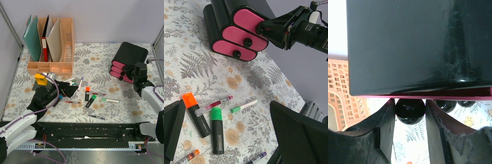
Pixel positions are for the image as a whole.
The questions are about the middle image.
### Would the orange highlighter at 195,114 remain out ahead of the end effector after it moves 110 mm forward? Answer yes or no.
No

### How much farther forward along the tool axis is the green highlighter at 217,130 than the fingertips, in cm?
5.1 cm ahead.

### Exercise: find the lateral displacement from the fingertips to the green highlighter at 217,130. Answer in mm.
From here, 24 mm left.

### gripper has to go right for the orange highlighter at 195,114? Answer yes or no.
No

